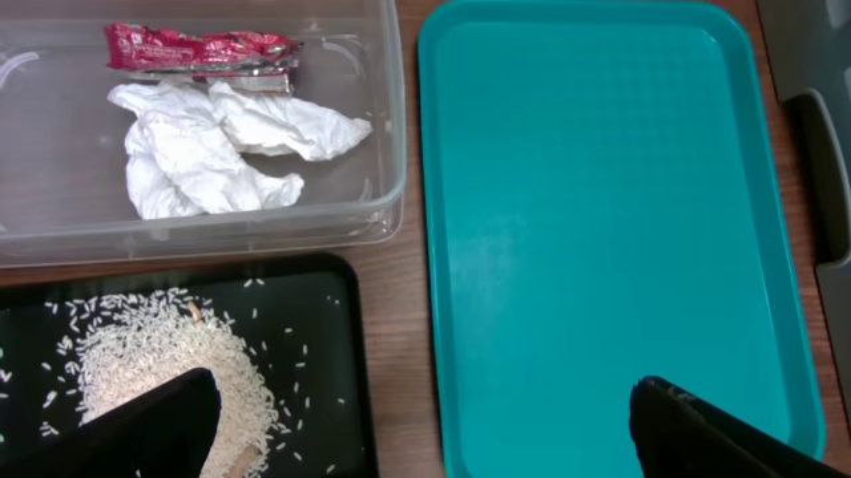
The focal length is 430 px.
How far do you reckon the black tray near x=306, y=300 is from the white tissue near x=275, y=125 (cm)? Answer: approx. 12.8 cm
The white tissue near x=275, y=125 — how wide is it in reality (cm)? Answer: approx. 4.2 cm
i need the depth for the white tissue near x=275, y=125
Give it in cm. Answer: approx. 29.8 cm
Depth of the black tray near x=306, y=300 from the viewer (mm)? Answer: approx. 323 mm
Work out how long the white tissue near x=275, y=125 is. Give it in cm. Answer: approx. 9.7 cm
